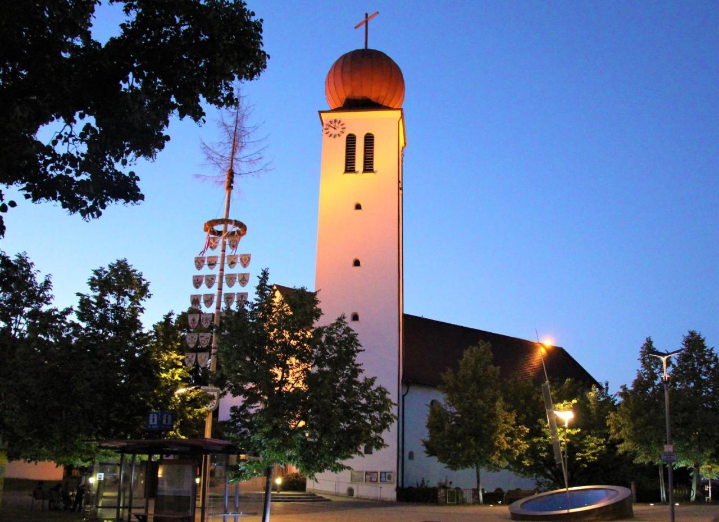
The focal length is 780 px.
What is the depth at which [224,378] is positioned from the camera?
23812mm

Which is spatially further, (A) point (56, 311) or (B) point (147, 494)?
(A) point (56, 311)

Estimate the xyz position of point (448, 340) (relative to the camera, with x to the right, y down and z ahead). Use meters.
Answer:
(5.96, 5.36, 52.09)

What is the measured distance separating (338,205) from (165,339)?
671 inches

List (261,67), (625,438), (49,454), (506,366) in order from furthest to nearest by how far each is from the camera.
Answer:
(506,366) > (625,438) > (49,454) > (261,67)

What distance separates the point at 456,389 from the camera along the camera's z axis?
3991 centimetres

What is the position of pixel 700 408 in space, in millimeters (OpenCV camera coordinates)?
(16516, 7148, 37719)

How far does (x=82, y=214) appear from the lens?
12.4 meters

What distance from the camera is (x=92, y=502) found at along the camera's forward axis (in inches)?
935

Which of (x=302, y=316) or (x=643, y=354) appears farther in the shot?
(x=643, y=354)

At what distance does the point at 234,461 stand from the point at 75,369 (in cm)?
637

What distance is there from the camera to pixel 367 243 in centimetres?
4275

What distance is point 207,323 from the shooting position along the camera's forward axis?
2769cm

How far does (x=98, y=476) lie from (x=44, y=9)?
1621cm

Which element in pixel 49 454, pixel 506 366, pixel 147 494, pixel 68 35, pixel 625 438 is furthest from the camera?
pixel 506 366

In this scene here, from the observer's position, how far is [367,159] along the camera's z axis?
44406 millimetres

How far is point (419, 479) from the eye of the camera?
41781 millimetres

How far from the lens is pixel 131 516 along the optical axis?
77.9ft

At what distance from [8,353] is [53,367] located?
613cm

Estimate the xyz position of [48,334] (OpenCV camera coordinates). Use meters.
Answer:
(-11.34, 2.67, 28.38)

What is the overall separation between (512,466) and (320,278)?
565 inches

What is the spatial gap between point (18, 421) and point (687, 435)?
1154 inches

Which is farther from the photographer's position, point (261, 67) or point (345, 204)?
point (345, 204)
